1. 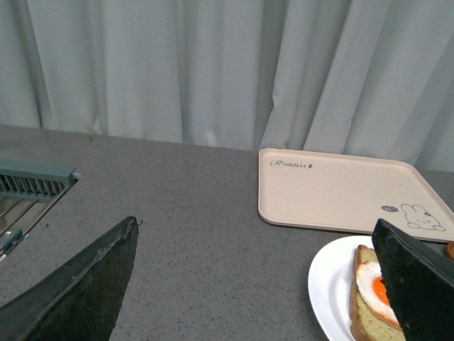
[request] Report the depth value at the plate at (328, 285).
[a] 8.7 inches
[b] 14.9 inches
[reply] [b]
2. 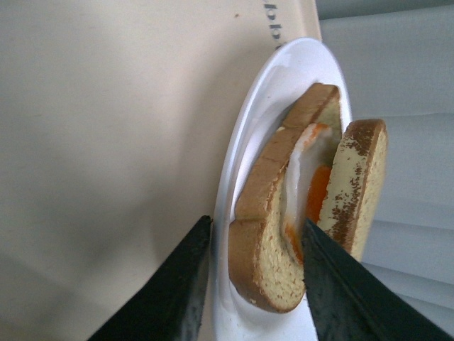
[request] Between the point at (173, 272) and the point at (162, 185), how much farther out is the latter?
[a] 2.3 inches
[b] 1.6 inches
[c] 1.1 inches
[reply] [b]
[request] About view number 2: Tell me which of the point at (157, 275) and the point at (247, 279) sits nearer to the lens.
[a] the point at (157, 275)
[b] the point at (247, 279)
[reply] [a]
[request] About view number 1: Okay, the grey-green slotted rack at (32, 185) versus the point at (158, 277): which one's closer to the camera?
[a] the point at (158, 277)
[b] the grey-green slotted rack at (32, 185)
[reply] [a]
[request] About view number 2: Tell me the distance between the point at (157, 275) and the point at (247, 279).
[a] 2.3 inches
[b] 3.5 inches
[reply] [a]
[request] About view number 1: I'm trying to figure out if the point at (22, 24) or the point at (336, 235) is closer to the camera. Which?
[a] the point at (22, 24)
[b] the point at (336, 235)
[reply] [b]
